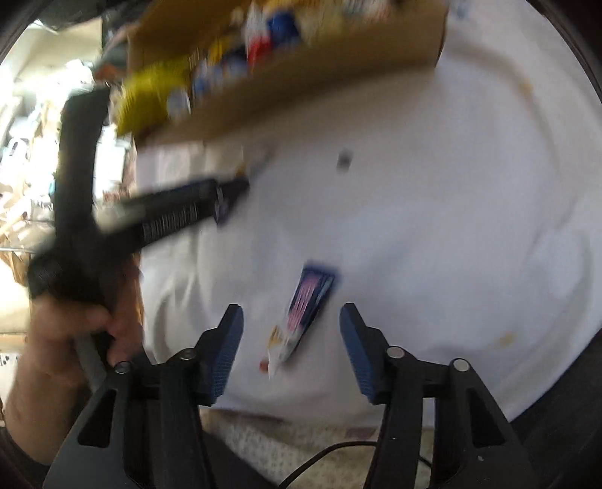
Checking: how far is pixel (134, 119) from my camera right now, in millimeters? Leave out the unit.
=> 153
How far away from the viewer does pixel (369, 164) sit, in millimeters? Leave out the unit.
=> 143
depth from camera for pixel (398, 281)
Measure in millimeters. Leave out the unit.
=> 129
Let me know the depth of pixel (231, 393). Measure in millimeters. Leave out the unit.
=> 186
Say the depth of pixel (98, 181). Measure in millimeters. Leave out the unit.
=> 1738
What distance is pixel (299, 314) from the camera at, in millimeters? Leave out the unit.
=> 145
